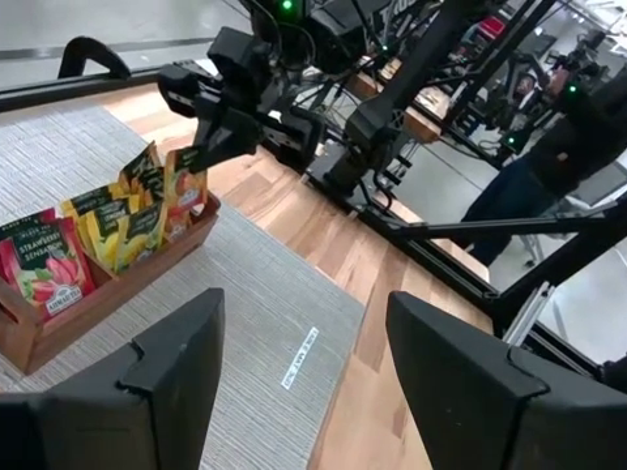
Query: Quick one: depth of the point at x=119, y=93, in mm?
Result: About 634 mm.
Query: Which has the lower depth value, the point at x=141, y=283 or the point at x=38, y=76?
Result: The point at x=141, y=283.
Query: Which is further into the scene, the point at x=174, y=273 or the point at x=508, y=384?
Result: The point at x=174, y=273.
